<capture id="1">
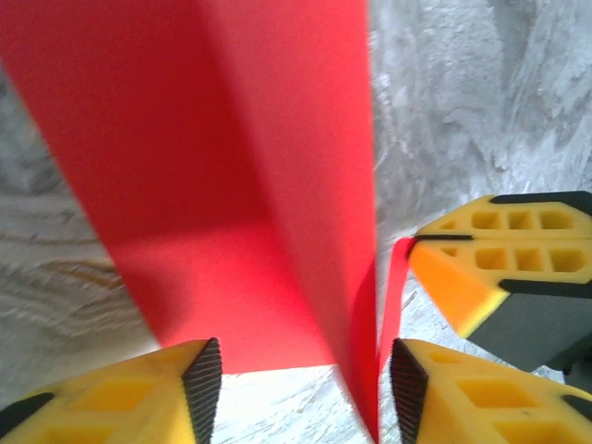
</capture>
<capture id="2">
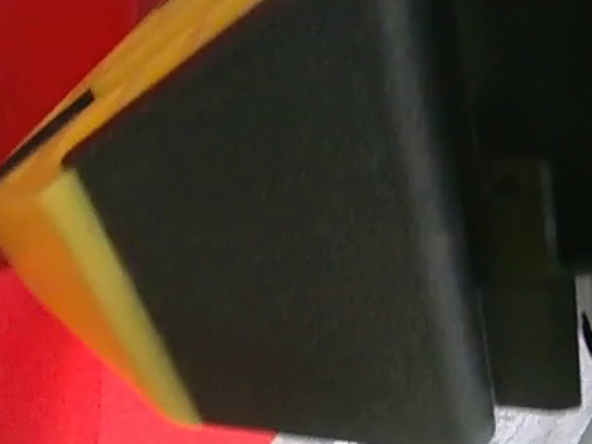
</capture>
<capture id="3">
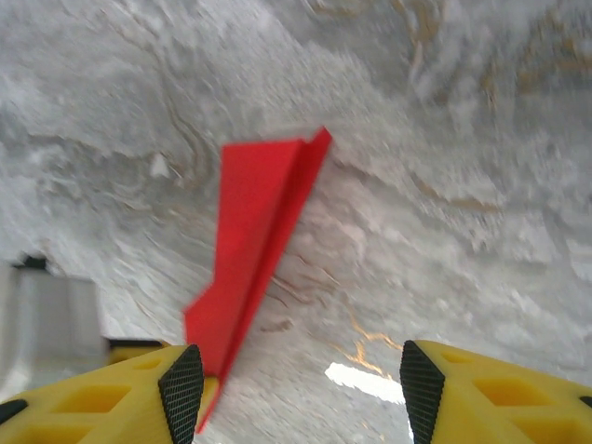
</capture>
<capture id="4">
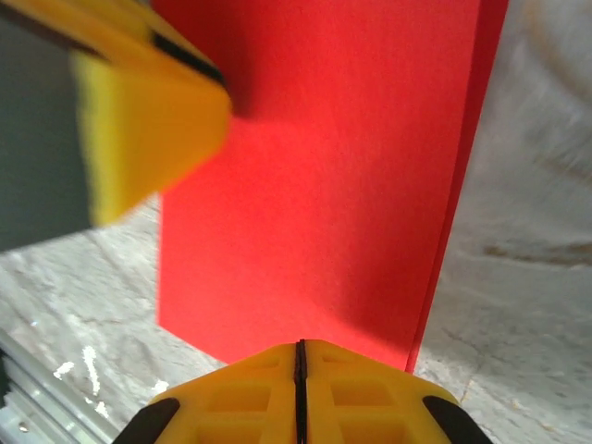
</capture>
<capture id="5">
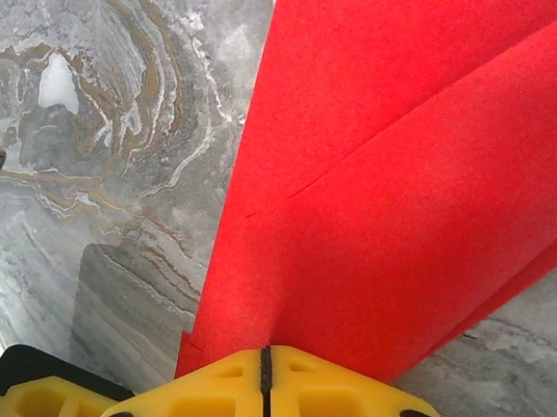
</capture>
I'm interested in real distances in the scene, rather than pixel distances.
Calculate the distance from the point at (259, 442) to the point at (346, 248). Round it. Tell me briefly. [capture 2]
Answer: ~9 cm
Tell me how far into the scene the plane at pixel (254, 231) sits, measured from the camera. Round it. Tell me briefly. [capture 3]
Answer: Estimated at 21 cm.
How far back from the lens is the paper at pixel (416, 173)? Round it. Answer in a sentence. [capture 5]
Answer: The paper at pixel (416, 173) sits about 8 cm away.
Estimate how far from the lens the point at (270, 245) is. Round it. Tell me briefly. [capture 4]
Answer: 11 cm or so.
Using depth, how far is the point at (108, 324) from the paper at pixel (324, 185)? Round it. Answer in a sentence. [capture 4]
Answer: They're about 15 cm apart.
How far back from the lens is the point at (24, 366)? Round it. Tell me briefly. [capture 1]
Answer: Around 8 cm.
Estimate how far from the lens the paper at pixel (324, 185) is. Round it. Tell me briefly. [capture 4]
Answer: Approximately 10 cm.
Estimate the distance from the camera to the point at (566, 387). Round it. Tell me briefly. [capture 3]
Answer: Around 6 cm.
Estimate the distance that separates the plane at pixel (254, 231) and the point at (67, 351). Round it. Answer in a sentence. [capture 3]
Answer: That's roughly 12 cm.
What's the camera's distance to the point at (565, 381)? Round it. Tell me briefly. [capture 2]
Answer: About 8 cm.
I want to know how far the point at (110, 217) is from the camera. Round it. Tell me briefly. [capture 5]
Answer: About 12 cm from the camera.
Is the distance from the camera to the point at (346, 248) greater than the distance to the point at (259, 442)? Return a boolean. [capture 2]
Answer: false
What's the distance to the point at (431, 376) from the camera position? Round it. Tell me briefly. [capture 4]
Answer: 10 cm, roughly.
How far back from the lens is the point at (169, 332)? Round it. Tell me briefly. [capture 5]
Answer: 11 cm, roughly.
